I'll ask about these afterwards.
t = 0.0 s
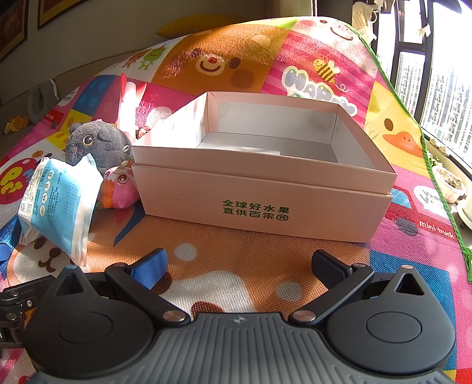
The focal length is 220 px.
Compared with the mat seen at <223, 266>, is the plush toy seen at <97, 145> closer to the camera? nope
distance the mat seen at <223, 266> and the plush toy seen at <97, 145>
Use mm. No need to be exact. 162
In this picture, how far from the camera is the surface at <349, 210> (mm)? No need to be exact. 145
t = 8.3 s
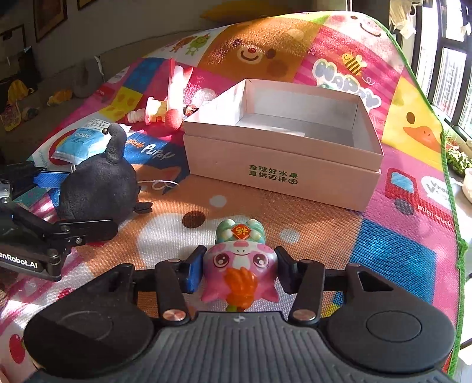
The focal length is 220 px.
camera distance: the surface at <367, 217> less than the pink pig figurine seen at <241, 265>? nope
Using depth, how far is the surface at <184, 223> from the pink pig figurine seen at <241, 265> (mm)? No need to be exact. 112
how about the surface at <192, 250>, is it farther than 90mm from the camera yep
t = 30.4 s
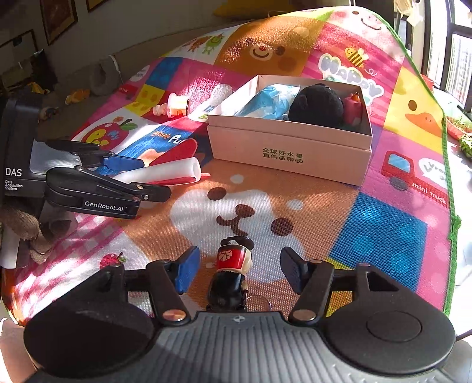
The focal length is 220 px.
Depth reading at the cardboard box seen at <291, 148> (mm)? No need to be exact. 241
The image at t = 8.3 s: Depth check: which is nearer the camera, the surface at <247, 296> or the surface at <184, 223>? surface at <247, 296>
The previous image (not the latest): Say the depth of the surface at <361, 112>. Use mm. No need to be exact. 267
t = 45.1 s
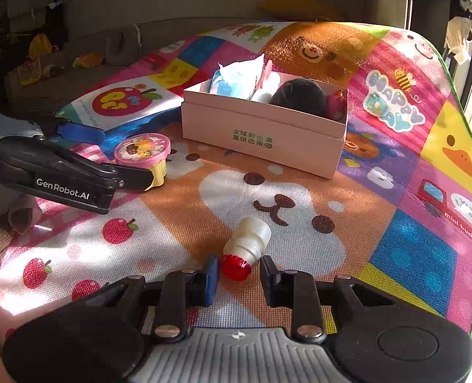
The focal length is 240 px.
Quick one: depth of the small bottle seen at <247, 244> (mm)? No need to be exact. 135
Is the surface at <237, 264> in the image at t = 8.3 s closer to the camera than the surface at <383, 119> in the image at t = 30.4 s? yep
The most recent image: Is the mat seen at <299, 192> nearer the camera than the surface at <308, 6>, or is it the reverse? mat seen at <299, 192>
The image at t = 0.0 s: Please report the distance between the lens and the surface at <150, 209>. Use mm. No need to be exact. 180
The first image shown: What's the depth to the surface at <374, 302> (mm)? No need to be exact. 55
